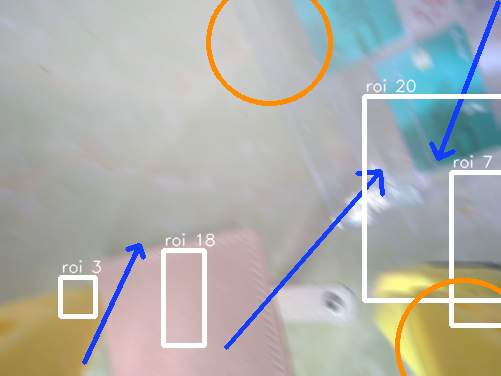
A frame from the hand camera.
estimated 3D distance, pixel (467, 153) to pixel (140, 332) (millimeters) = 228
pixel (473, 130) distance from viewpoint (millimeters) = 205
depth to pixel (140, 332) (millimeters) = 125
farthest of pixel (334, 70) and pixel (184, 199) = pixel (334, 70)
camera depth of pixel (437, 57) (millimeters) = 199
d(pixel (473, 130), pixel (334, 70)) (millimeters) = 102
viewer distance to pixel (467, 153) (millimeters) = 210
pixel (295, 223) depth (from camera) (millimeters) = 208
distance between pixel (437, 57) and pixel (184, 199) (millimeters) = 185
